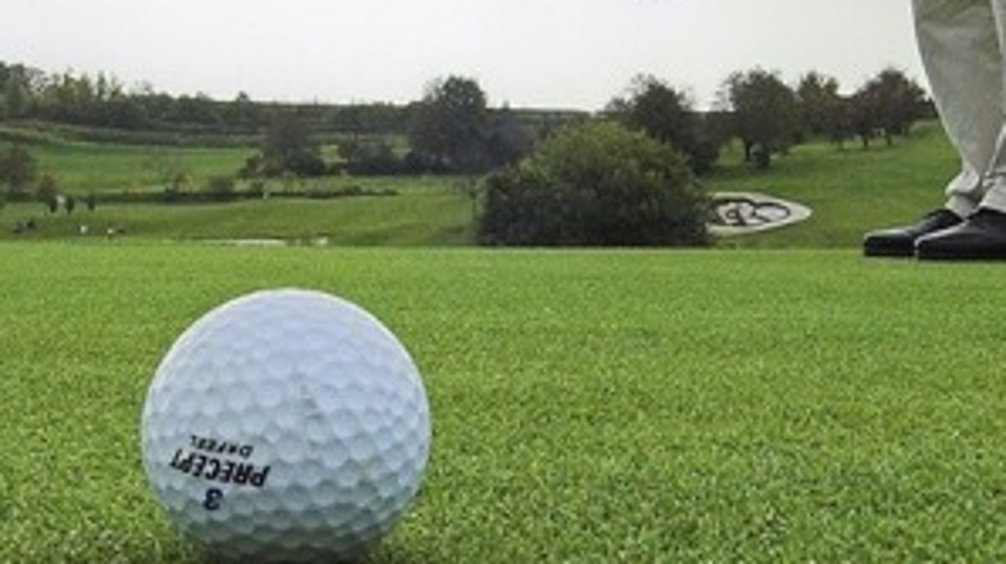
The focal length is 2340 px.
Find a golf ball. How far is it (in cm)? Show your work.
Position in the image: (285, 430)
Edges: (150, 477), (423, 383)
Span in the image = √((423 − 150)² + (477 − 383)²) = 289 px
Real span ≈ 3.6 cm
Depth = focal length × real span / span in the image = 2340 × 3.6 / 289 = 29.1 cm
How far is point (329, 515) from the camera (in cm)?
28.6
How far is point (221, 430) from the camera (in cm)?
29.1
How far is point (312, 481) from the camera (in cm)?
28.4
